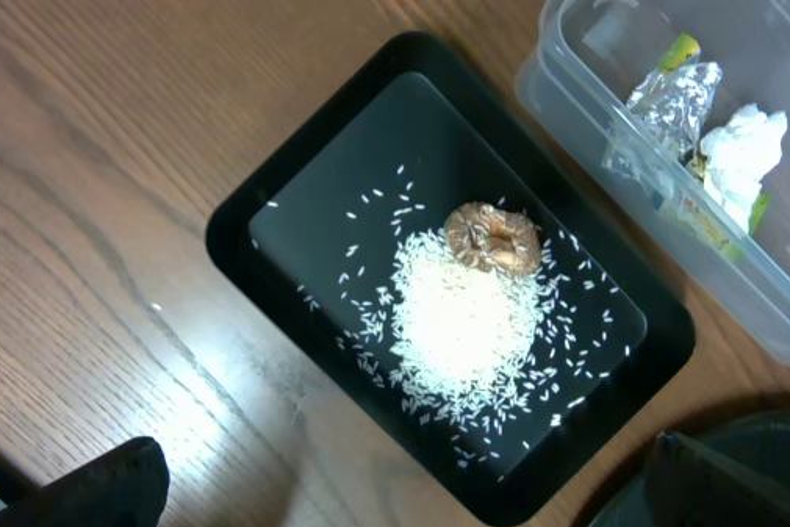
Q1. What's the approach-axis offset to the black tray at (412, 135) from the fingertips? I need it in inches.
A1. 10.6 in.

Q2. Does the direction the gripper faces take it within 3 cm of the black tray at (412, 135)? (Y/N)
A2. Y.

